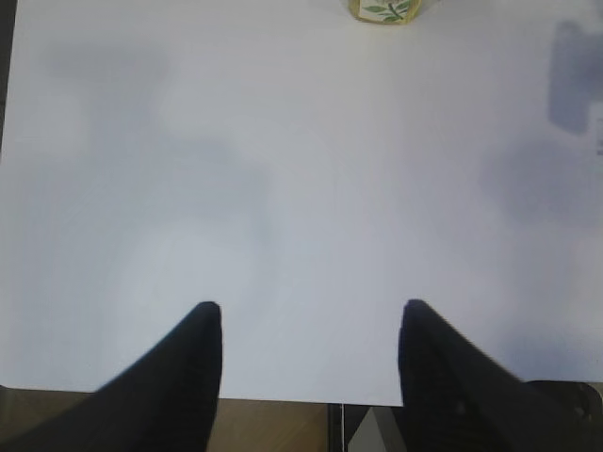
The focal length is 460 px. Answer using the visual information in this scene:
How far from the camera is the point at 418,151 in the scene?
0.385m

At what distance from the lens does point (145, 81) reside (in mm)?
401

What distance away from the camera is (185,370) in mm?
88

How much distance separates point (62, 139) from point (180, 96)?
0.107 metres

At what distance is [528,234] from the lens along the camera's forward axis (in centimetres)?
37.5

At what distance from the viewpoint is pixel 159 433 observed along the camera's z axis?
7.4 centimetres

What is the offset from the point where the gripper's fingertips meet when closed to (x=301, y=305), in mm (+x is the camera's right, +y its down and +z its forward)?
(-3, 45, 257)

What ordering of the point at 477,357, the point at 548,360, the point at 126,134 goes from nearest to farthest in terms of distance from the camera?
the point at 477,357
the point at 548,360
the point at 126,134

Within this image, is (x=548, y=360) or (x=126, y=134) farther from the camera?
(x=126, y=134)

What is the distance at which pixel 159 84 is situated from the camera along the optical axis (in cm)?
40.0

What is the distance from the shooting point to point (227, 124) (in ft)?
1.294

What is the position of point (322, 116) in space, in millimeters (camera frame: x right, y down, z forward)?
(18, -81, 391)

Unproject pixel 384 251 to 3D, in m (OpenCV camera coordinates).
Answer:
(0.068, 0.033, 0.379)

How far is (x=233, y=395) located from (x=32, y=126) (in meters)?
0.283

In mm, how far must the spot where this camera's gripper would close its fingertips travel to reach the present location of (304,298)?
260

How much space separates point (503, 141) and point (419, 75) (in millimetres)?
88

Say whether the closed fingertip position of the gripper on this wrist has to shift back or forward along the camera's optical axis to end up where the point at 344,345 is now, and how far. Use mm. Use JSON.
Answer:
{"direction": "forward", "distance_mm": 253}

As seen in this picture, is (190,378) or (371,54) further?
(371,54)

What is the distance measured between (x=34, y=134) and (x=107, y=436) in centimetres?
40.5

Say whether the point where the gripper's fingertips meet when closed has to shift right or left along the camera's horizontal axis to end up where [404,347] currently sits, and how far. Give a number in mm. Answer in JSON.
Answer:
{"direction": "right", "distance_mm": 23}

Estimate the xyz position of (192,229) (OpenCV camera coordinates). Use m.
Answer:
(-0.091, 0.015, 0.387)

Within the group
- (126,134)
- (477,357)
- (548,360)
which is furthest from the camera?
(126,134)

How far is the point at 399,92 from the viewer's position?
39.1 centimetres

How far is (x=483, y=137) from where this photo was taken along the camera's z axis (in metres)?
0.384

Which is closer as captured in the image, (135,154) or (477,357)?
(477,357)

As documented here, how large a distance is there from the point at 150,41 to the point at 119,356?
267mm

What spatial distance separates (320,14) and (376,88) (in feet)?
0.266
